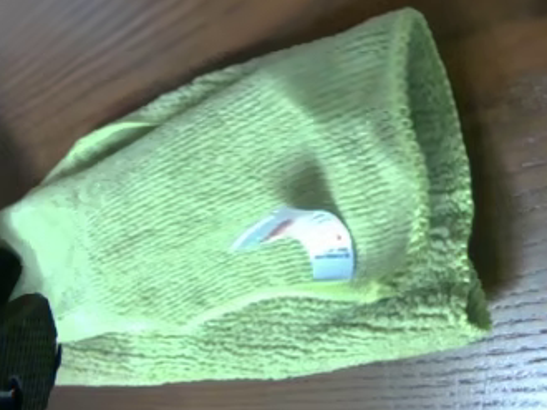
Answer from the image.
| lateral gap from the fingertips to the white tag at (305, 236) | 0.1 cm to the left. |
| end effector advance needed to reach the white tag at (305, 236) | 5.3 cm. |
